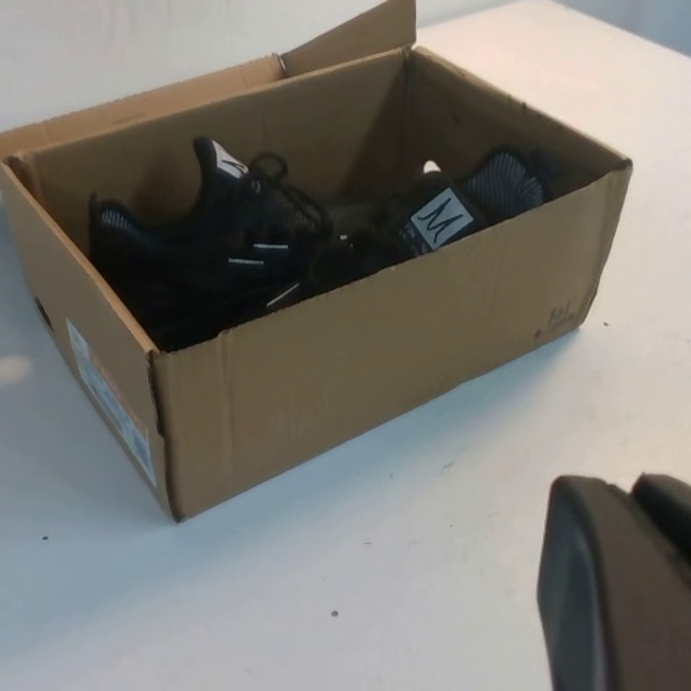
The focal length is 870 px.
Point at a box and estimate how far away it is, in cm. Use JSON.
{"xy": [375, 347], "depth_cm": 47.7}
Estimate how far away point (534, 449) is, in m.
0.516
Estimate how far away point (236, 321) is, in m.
0.564
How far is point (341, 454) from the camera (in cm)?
51.5
